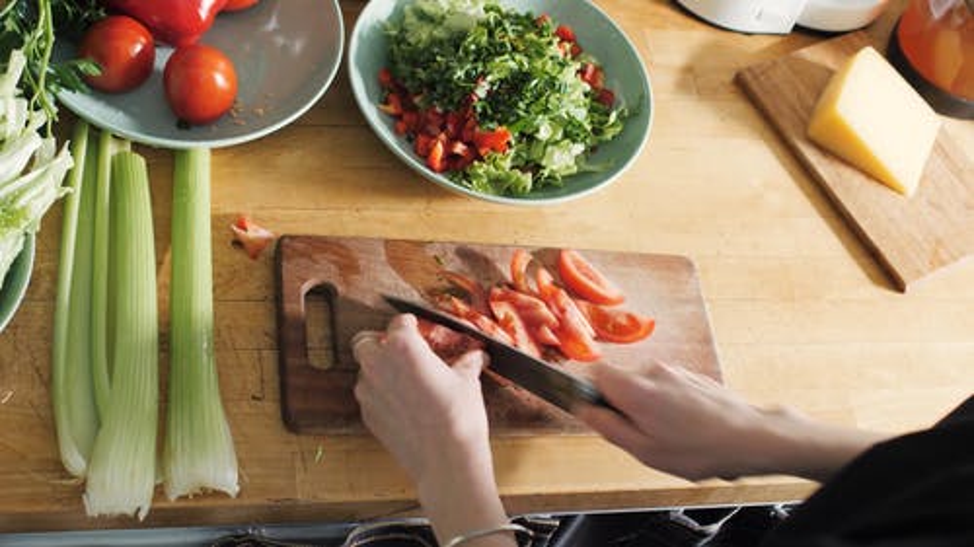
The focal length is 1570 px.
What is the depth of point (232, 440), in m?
1.18
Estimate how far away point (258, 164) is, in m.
1.34
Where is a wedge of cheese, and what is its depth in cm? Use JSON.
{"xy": [875, 121], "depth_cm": 152.6}
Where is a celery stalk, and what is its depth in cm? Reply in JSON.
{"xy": [127, 355], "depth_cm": 116.6}
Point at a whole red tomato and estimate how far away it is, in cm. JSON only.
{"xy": [199, 84], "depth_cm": 127.8}
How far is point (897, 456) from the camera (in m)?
0.87
